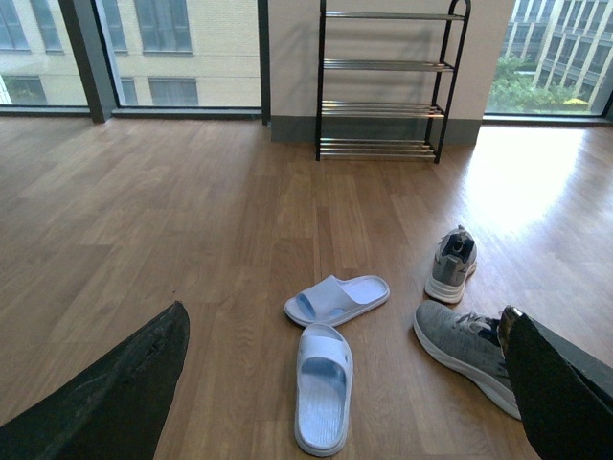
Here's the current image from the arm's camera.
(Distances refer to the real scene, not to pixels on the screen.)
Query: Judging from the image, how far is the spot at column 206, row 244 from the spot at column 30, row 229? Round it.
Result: They're about 52 cm apart.
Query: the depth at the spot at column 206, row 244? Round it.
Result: About 101 cm.
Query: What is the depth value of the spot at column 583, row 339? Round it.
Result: Close to 75 cm.
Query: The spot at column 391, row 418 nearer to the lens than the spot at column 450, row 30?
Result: Yes.
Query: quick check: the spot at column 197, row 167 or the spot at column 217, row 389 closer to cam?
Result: The spot at column 217, row 389 is in front.
